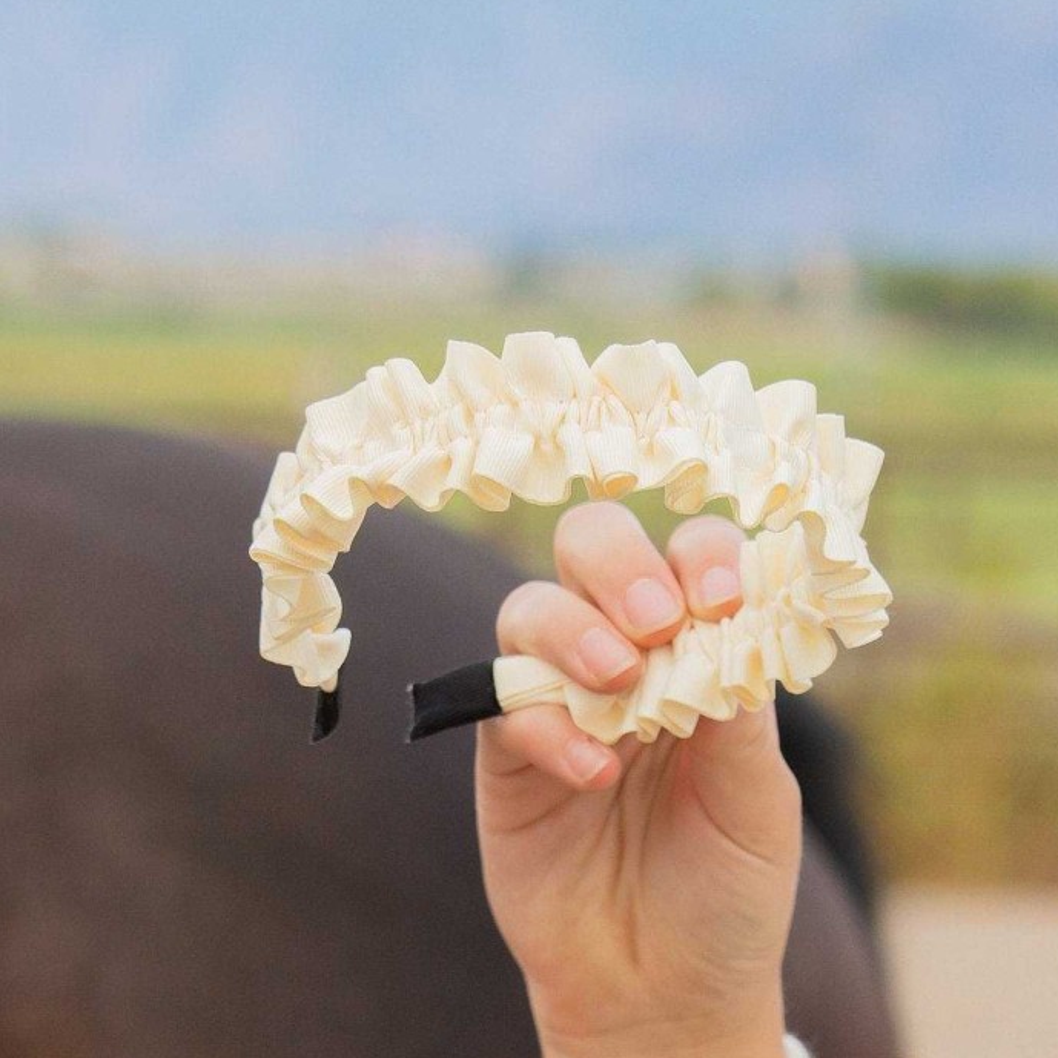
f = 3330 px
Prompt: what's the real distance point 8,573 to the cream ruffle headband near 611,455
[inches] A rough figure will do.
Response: 25 in.

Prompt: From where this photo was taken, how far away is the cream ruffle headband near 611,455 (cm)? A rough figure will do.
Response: 84 cm.

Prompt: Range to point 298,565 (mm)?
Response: 868 mm.

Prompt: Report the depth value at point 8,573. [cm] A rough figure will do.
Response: 142 cm.

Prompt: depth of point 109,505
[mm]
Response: 1466 mm.

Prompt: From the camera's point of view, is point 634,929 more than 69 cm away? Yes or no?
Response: Yes.

